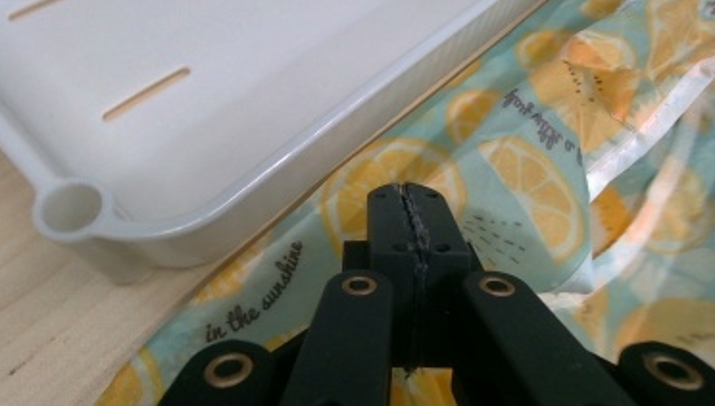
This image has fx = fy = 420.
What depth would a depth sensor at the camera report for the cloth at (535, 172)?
0.138 meters
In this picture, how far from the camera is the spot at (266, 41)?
0.176 meters
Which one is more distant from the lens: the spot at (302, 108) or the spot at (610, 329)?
The spot at (302, 108)
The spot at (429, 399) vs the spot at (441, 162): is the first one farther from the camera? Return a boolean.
False
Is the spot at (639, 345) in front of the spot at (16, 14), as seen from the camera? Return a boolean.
True
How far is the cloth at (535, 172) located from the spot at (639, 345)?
0.087 meters
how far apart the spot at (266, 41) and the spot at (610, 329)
0.168 meters
